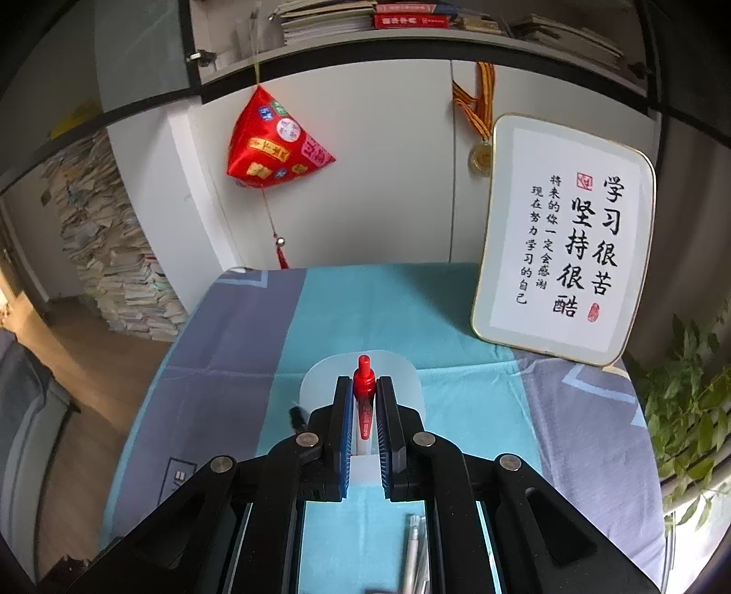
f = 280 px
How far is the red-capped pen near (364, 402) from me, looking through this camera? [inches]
4.6in
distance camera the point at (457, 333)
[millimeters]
294mm
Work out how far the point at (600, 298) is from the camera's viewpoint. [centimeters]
21.1cm
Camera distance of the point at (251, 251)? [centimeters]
65.6cm
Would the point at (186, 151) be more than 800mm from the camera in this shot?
no
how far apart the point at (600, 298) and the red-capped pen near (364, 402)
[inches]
10.4in
